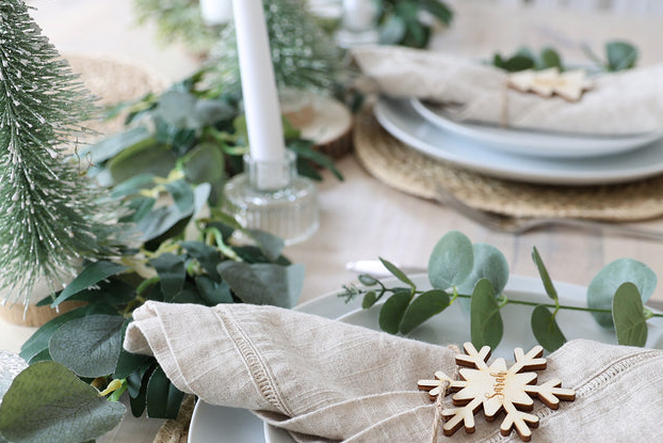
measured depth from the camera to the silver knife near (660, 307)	775 mm
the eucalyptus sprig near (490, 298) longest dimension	177 mm
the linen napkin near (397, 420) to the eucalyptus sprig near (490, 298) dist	120 mm
